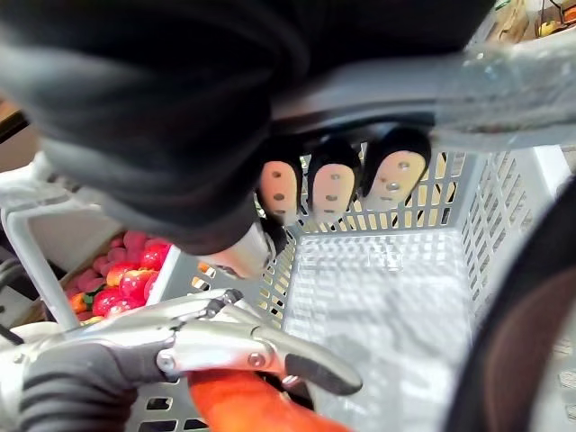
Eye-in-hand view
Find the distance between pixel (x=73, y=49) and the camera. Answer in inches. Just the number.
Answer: 1.5
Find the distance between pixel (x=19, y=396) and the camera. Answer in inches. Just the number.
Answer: 5.4
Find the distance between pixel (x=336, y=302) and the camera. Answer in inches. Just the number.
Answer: 13.2
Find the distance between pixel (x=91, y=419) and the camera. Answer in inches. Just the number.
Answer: 4.7
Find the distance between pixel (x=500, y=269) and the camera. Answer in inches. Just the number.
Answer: 7.5
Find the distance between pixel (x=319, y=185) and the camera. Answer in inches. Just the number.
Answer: 3.5
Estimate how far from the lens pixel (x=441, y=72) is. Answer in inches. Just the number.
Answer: 2.4
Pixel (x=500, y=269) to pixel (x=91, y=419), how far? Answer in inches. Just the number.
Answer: 10.1
